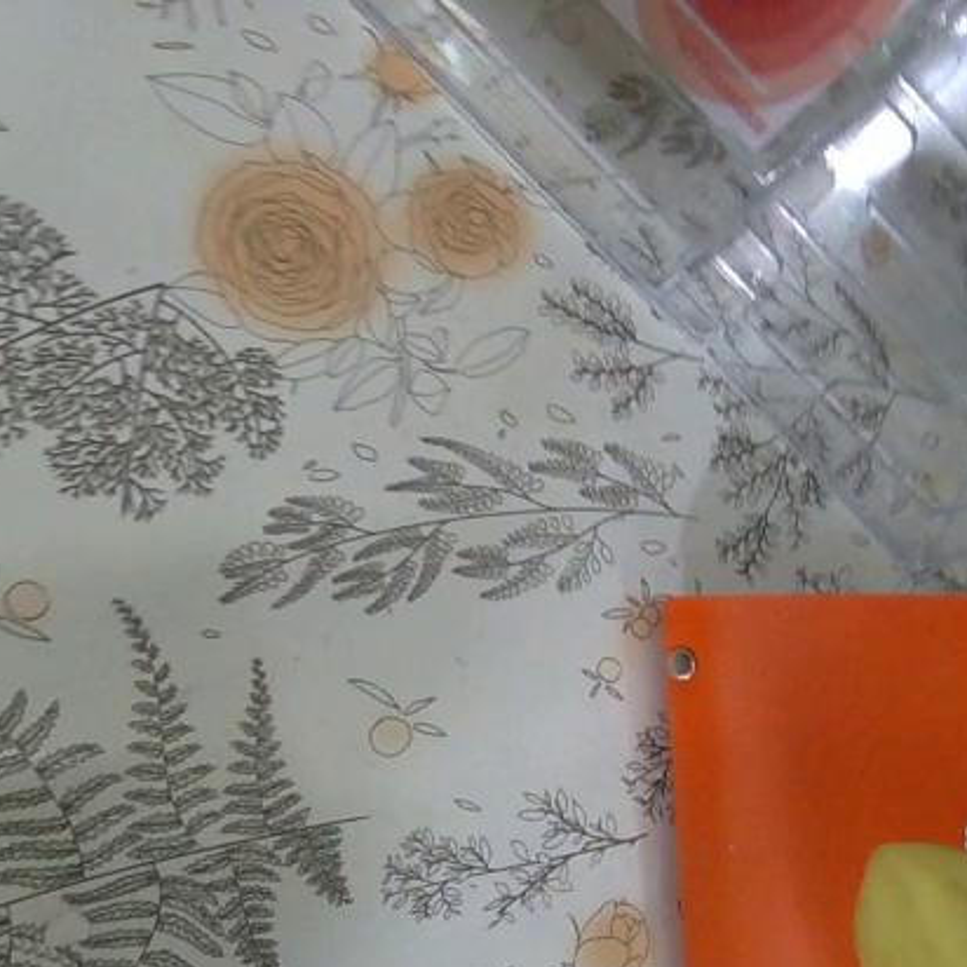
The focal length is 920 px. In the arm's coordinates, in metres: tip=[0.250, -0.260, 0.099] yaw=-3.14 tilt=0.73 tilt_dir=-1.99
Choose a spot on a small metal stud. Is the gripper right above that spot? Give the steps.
Small metal stud: at (681, 663)
Spot straight below the gripper: (247, 834)
Offset right in the image: about 0.089 m
Offset up in the image: about 0.033 m
Image right, in the arm's axes = (cos(yaw), sin(yaw)) = (cos(-3.14), sin(-3.14)) = (-1.000, -0.002)
Image up, in the arm's axes = (-sin(yaw), cos(yaw)) = (0.002, -1.000)
Move = offset right * image right + offset up * image up = 0.089 * (-1.000, -0.002) + 0.033 * (0.002, -1.000) = (-0.089, -0.033) m
New position = tip + move = (0.250, -0.260) + (-0.089, -0.033) = (0.161, -0.293) m
Distance to move = sqrt((-0.089)^2 + (-0.033)^2) = 0.095 m
Lined up (within 0.02 m)? 0.095 >= 0.02, so no
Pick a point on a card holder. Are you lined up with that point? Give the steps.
Card holder: at (848, 726)
Spot straight below the gripper: (247, 834)
Offset right in the image: about 0.118 m
Offset up in the image: about 0.019 m
Image right, in the arm's axes = (cos(yaw), sin(yaw)) = (cos(-3.14), sin(-3.14)) = (-1.000, -0.002)
Image up, in the arm's axes = (-sin(yaw), cos(yaw)) = (0.002, -1.000)
Move = offset right * image right + offset up * image up = 0.118 * (-1.000, -0.002) + 0.019 * (0.002, -1.000) = (-0.118, -0.019) m
New position = tip + move = (0.250, -0.260) + (-0.118, -0.019) = (0.132, -0.279) m
Distance to move = sqrt((-0.118)^2 + (-0.019)^2) = 0.120 m
Lined up (within 0.02 m)? 0.120 >= 0.02, so no
